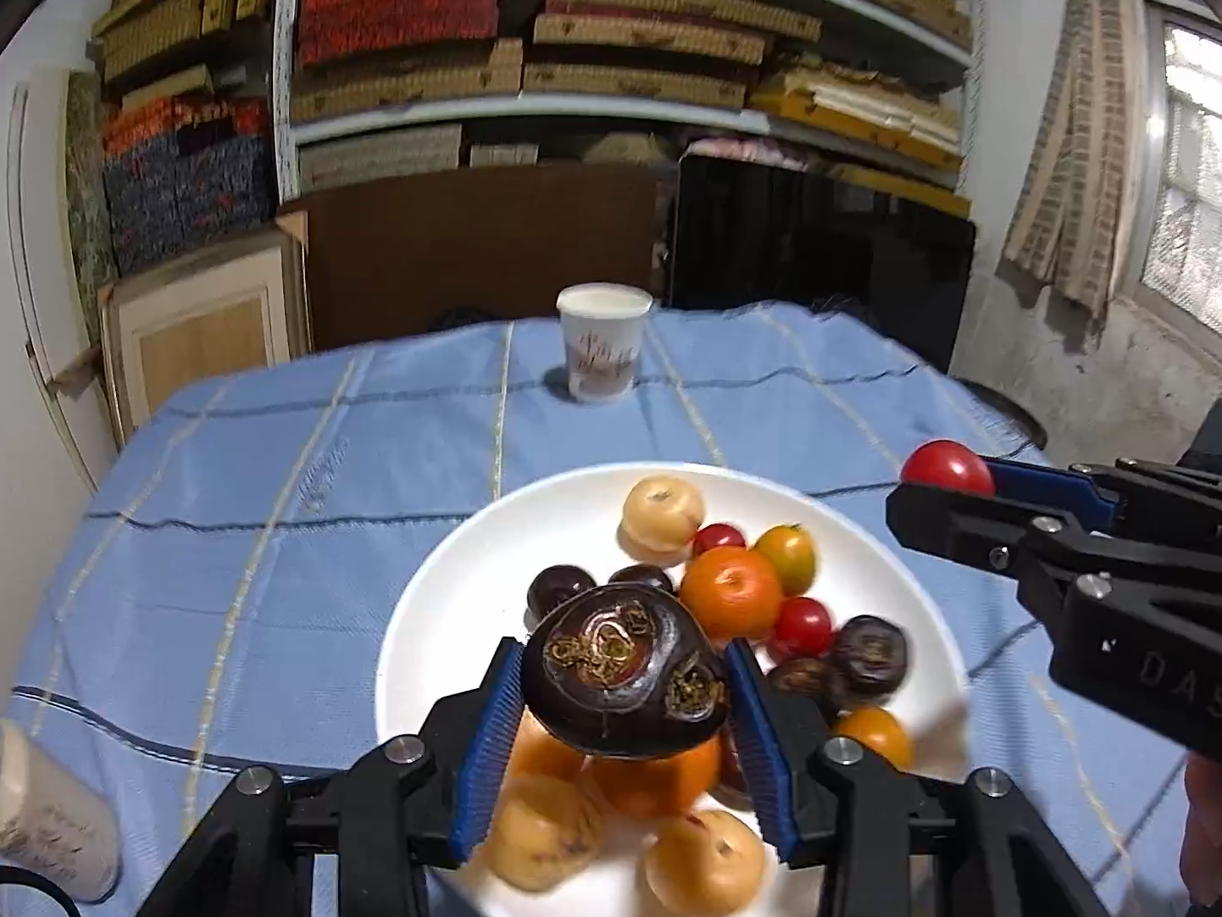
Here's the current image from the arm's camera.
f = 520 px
[request] Is the list [the red tomato at (942, 464), the dark fruit at (622, 674)] already sorted by image x from smallest to largest, with x growing rightward?
[reply] no
[request] Using a camera frame where z increases straight out from the lens, is the z value of the red tomato at (942, 464) smaller than that of the paper cup?
[reply] yes
[request] In the camera image, which way should you move to go from the paper cup toward the red tomato at (942, 464), right or left?
[reply] right
[request] Turn the image upside down: which of the dark fruit at (622, 674) or the paper cup would now appear higher?
[reply] the dark fruit
